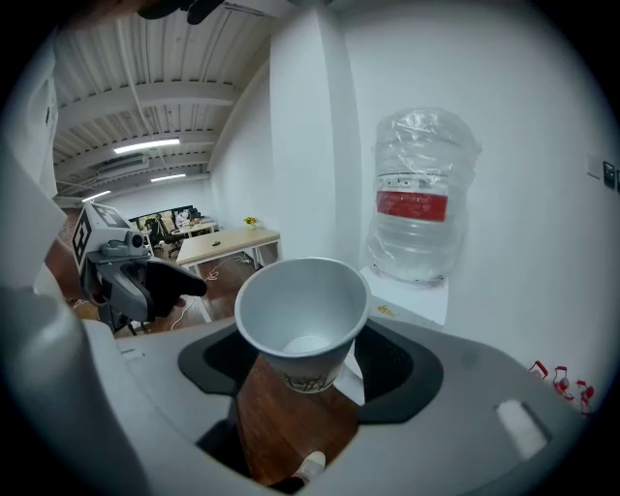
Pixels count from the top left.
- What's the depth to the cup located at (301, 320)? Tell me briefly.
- Estimated at 10.8 cm.
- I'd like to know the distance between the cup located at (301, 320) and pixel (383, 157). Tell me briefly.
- Straight line: 39.4 cm.
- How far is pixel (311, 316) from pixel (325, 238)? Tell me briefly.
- About 64.3 cm, straight-line.
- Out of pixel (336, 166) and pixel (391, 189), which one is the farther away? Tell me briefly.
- Pixel (336, 166) is further away.
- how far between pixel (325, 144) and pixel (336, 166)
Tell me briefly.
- They're about 11.3 cm apart.
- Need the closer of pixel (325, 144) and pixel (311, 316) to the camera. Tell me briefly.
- I'd say pixel (311, 316).
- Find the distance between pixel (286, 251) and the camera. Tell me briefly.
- 105.5 cm or so.
